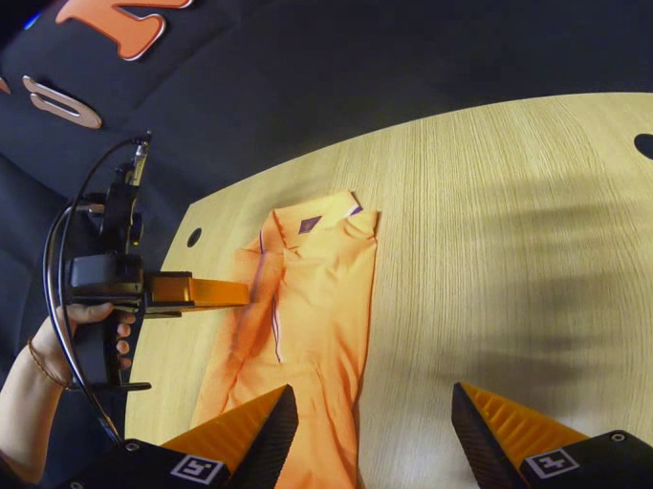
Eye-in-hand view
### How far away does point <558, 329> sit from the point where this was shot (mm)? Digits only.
182

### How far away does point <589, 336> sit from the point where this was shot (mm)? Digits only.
162

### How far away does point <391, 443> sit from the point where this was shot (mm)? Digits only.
210

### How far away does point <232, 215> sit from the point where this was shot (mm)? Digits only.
595

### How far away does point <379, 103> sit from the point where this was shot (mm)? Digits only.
406

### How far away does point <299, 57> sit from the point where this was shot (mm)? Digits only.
336

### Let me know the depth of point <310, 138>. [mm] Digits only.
510

